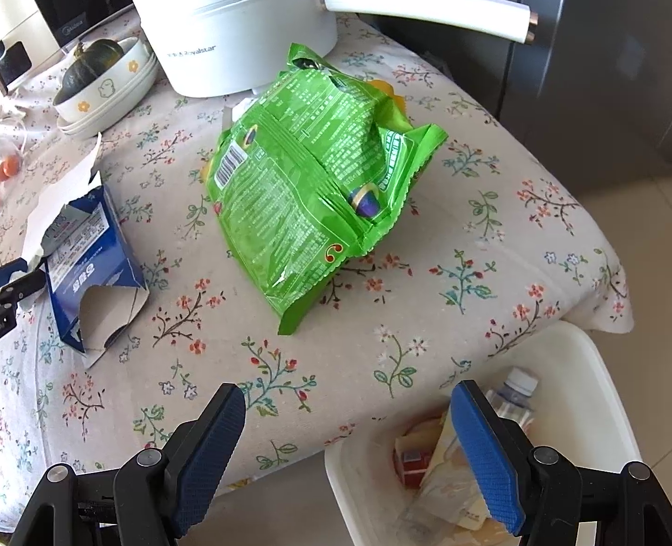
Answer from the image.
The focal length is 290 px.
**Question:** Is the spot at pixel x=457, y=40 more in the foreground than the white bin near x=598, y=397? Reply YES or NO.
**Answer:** NO

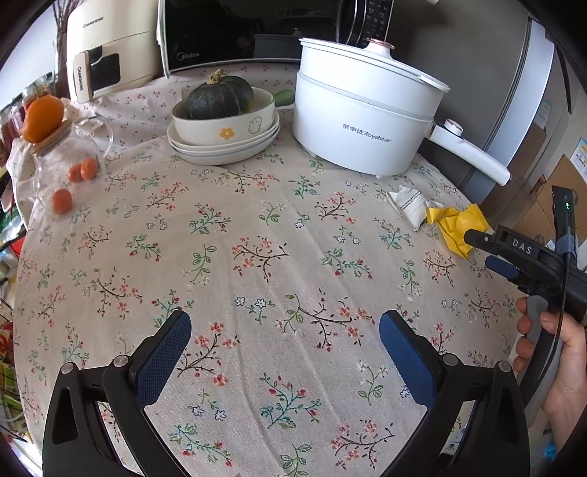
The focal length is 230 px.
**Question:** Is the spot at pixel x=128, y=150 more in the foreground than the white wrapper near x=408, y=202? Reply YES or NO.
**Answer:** NO

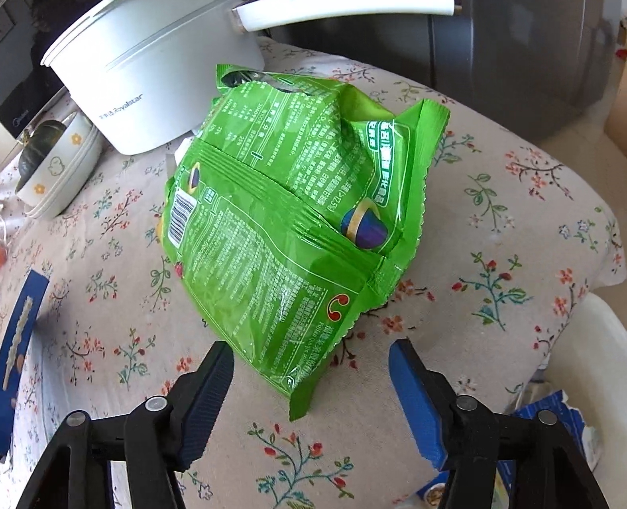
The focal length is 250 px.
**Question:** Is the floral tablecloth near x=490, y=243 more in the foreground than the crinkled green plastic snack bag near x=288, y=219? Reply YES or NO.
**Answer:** NO

